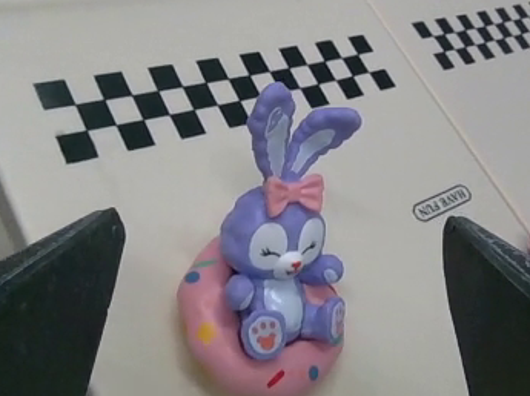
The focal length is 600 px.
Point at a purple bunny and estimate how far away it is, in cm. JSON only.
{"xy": [272, 234], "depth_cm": 19.2}
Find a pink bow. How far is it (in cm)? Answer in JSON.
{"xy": [303, 192], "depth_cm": 19.6}
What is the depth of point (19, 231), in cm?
20.2
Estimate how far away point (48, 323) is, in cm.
10.9
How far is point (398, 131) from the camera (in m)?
0.32
